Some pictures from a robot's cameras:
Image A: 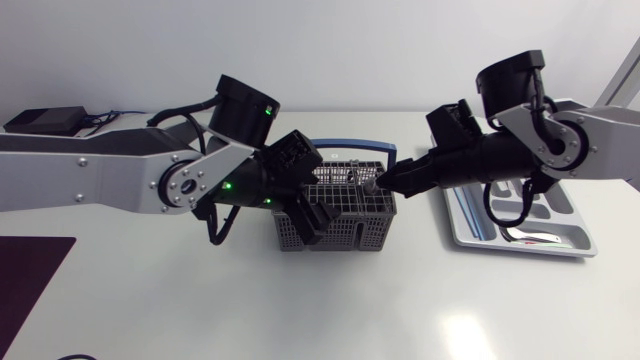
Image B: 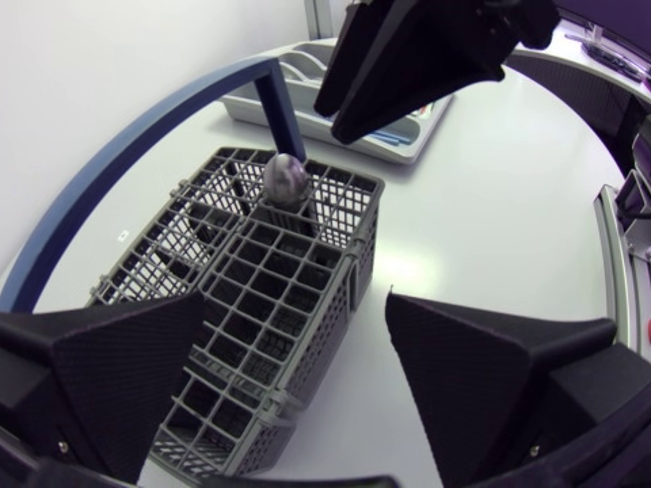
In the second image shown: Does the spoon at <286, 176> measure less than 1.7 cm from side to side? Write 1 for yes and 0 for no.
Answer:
0
